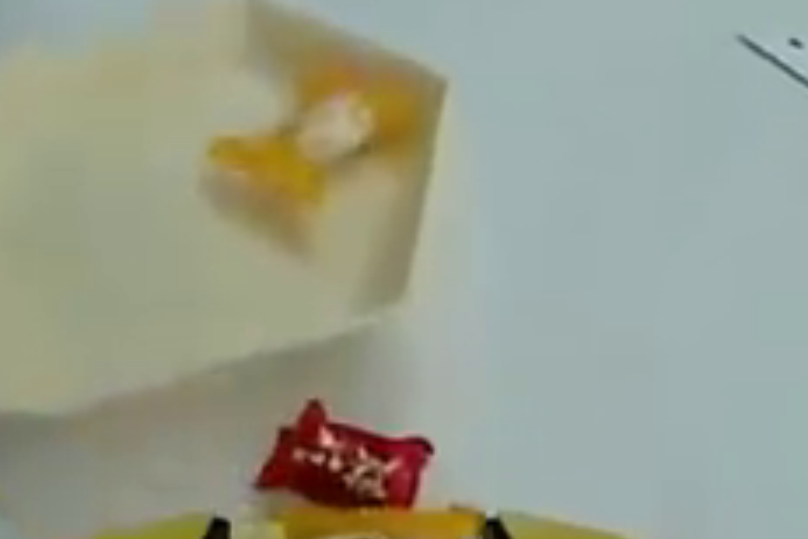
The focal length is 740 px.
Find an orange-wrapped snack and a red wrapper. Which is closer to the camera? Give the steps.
Orange-wrapped snack: at (355, 113), depth ≈ 27.6 cm
Red wrapper: at (341, 463), depth ≈ 17.9 cm
Depths: 17.9 < 27.6
Closer to the camera: red wrapper
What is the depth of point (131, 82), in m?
0.32
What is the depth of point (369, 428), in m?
0.20
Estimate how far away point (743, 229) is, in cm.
26.4
